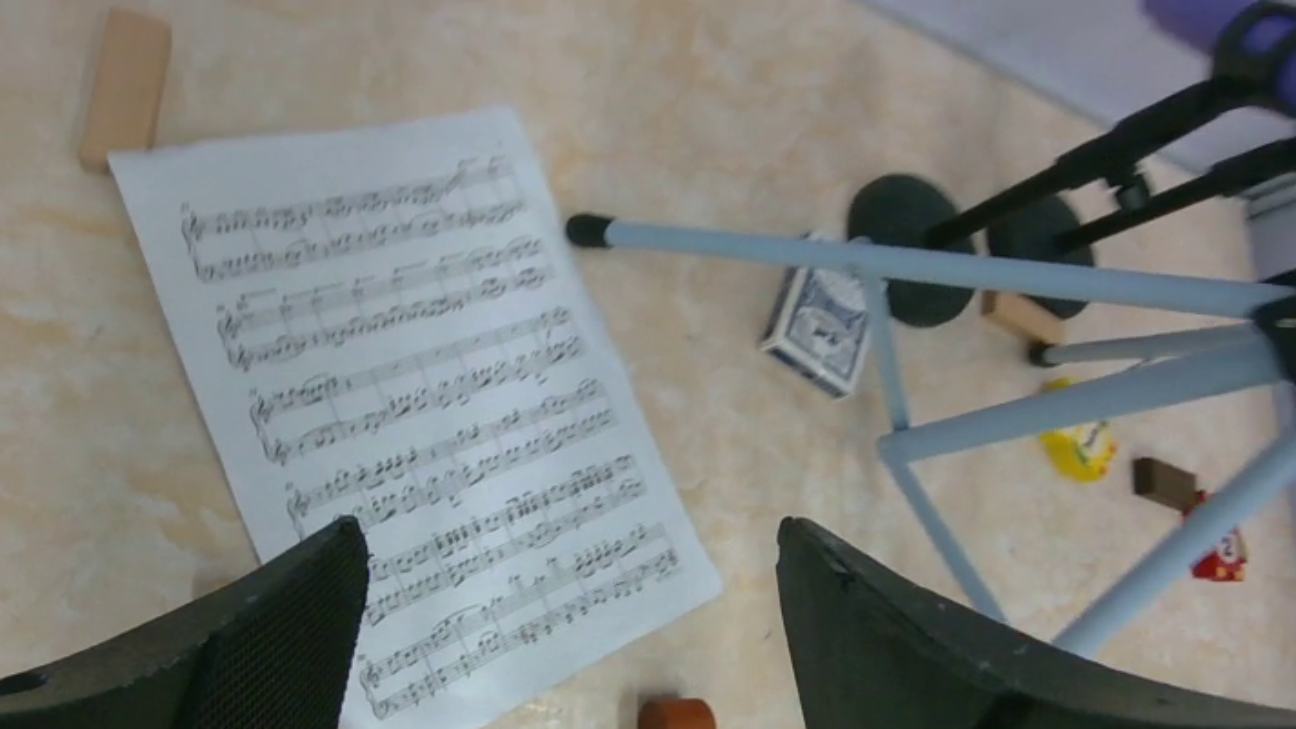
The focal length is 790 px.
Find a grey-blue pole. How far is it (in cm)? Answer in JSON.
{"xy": [1220, 371], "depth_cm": 30.3}
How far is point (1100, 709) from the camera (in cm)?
6.2
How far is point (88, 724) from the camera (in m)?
0.063
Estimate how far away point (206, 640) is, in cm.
8.7
